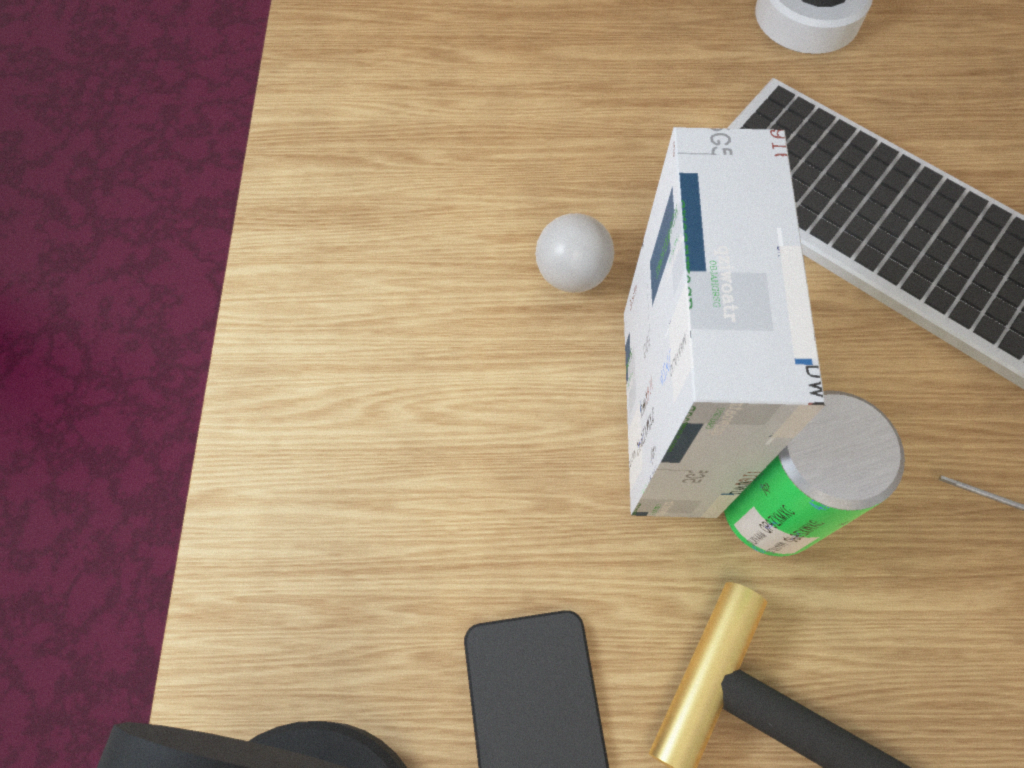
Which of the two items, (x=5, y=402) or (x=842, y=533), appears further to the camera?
(x=5, y=402)

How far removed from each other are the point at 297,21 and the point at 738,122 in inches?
15.74

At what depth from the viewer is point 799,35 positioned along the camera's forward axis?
660 millimetres

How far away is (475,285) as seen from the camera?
580mm

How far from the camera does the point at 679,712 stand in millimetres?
437

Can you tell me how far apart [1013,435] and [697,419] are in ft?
1.045

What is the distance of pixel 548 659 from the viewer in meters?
0.463

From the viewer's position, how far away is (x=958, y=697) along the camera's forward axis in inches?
18.20

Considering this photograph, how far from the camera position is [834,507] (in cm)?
38.9

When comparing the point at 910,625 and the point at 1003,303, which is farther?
the point at 1003,303

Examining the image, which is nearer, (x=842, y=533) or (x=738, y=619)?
(x=738, y=619)

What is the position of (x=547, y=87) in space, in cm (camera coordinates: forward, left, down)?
(66.1, -3.0, -25.4)

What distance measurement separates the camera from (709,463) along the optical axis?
40.6 cm

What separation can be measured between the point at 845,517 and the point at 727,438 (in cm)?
8.9

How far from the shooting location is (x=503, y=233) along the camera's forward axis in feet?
1.967

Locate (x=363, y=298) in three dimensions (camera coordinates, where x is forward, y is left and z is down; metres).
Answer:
(0.576, 0.111, -0.064)

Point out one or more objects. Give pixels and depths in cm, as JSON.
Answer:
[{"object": "ball", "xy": [575, 253], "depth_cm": 53.0}, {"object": "box", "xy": [717, 325], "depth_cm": 34.6}]

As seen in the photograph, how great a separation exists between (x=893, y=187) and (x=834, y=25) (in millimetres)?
159
